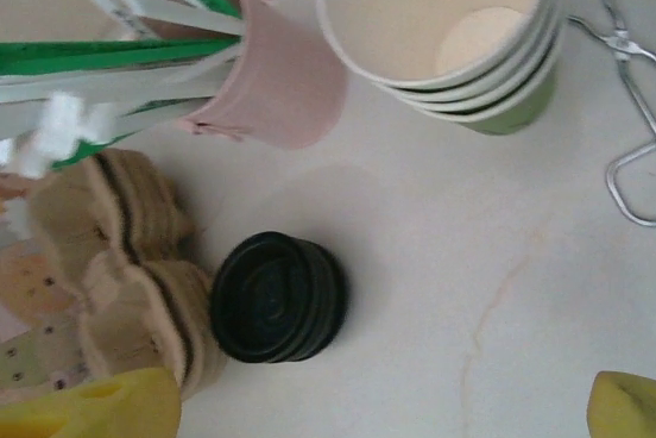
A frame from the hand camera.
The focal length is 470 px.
Considering only the image's vertical axis, the way the cups lies from the lids is up.
Left/right direction to push the lids to the cups: right.
